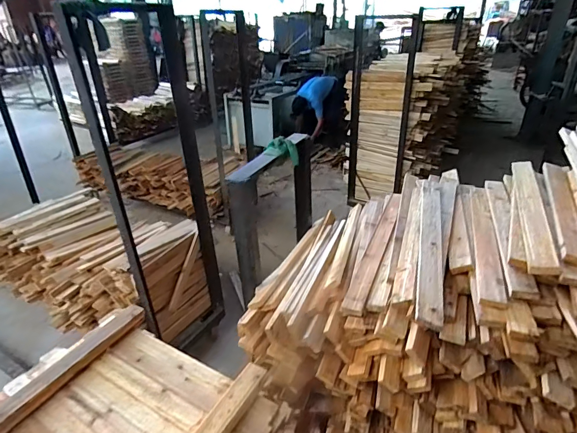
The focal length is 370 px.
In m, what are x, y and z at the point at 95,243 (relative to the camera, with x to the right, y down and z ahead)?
(-1.087, 0.150, 2.092)

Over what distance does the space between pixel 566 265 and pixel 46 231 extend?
253.9 cm

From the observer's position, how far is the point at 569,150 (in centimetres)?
83.4

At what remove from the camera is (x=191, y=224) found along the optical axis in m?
1.931

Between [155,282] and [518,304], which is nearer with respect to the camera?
[518,304]

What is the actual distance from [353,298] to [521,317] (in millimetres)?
293

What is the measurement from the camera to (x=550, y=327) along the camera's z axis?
0.618 metres

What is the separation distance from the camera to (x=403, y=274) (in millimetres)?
737

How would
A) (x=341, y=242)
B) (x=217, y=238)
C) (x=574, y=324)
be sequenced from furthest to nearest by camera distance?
1. (x=217, y=238)
2. (x=341, y=242)
3. (x=574, y=324)

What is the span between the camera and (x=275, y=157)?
3.333 feet

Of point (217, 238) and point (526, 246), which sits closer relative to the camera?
point (526, 246)

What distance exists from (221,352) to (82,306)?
0.790 m

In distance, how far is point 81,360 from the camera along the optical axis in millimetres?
791

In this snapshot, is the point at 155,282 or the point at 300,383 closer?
the point at 300,383

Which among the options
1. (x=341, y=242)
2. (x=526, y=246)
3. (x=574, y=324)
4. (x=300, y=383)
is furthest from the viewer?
(x=341, y=242)

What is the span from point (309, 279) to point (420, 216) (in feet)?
1.038

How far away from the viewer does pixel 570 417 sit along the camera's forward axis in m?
0.653

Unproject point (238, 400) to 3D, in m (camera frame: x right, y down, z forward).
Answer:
(-0.093, 0.339, 0.684)

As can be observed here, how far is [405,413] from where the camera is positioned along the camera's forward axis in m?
0.827

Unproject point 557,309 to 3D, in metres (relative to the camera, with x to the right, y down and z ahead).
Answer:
(0.451, 0.156, 0.623)

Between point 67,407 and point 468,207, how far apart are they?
0.985 m

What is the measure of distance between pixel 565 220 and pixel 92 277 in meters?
1.901

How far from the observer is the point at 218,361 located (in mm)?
2152
